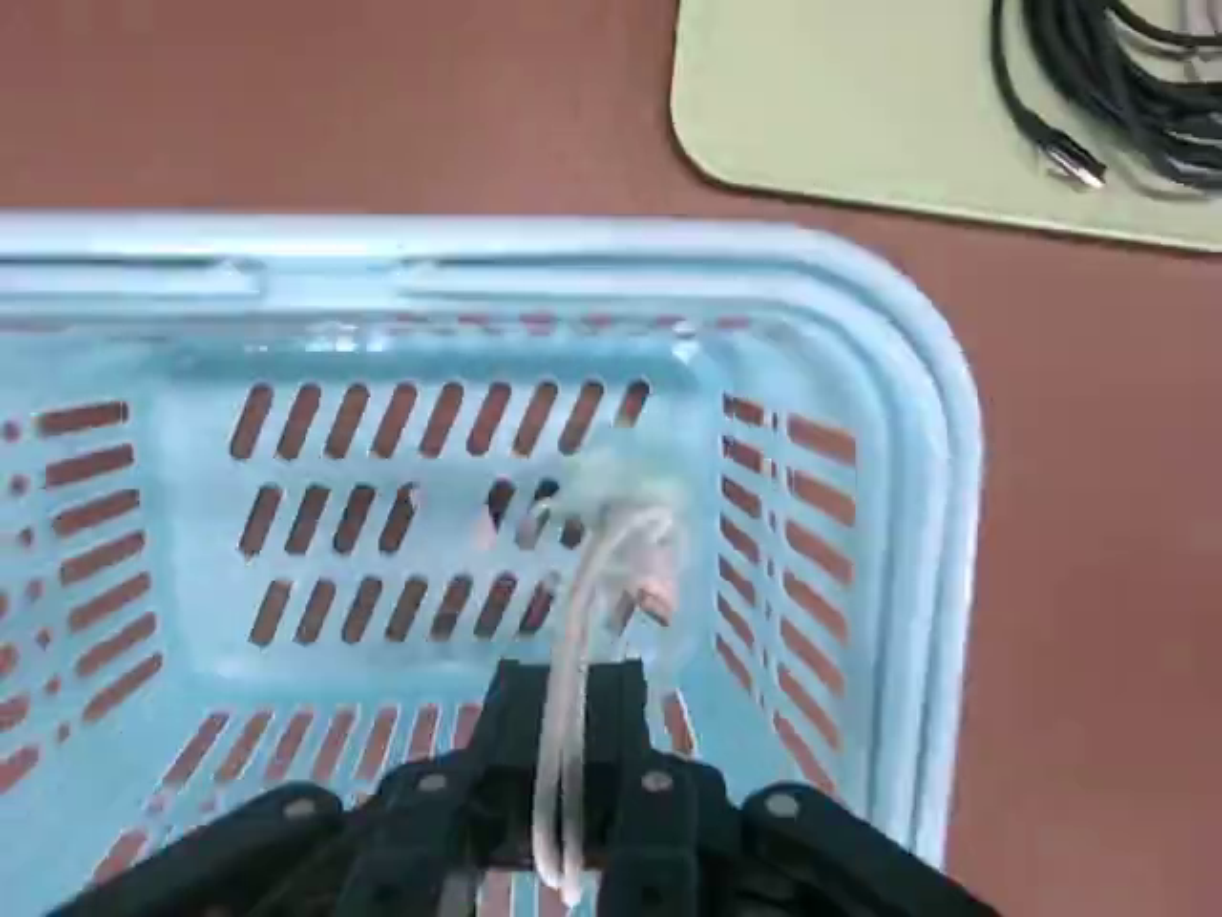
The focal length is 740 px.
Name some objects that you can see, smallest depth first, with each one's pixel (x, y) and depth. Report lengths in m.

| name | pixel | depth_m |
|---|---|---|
| black cable | [1081, 46] | 0.329 |
| light green tray | [865, 102] | 0.336 |
| light blue plastic basket | [268, 482] | 0.345 |

